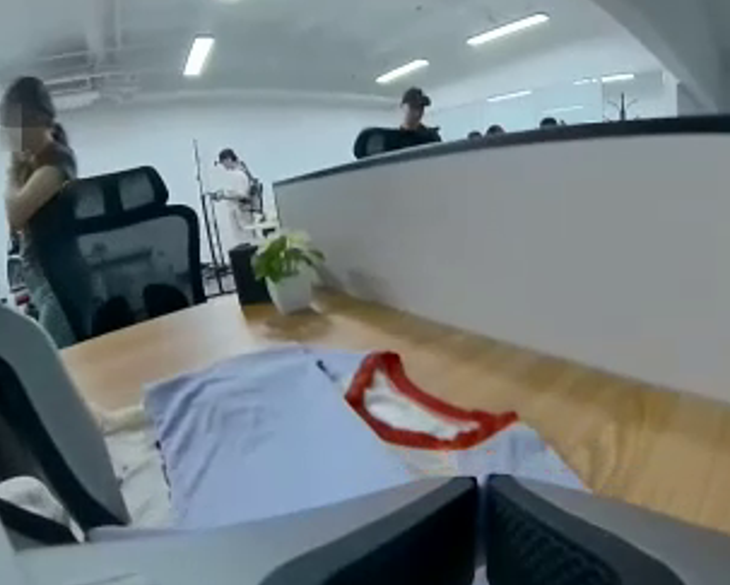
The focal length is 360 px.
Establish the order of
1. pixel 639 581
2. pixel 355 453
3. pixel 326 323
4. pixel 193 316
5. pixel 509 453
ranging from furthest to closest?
pixel 193 316 > pixel 326 323 > pixel 355 453 > pixel 509 453 > pixel 639 581

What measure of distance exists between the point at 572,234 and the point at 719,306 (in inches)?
6.06

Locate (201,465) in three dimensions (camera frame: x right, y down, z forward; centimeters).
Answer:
(-14.0, 13.7, 29.0)

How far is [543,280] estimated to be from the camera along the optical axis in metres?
0.355

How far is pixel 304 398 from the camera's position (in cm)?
36.4

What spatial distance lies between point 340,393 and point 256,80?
21.129ft

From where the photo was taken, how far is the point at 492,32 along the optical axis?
155.01 inches

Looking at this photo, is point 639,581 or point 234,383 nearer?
point 639,581

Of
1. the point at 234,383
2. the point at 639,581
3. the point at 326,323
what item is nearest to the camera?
the point at 639,581

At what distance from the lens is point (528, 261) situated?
1.200ft

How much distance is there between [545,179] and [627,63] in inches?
194.08

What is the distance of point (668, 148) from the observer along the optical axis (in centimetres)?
21.2

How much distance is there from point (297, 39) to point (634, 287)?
6.272 meters

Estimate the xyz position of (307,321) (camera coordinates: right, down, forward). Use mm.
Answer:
(-98, 48, 636)

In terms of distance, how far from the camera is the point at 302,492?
243 mm

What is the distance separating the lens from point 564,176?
0.990ft

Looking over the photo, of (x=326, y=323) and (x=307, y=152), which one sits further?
(x=307, y=152)

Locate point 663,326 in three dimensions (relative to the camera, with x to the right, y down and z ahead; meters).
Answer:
(0.261, 0.030, 0.250)

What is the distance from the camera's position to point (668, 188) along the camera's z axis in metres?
0.220

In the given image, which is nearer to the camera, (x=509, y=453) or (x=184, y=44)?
(x=509, y=453)

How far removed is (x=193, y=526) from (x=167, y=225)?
121.6 centimetres

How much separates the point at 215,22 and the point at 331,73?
230.1 centimetres

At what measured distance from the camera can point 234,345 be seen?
0.579 metres
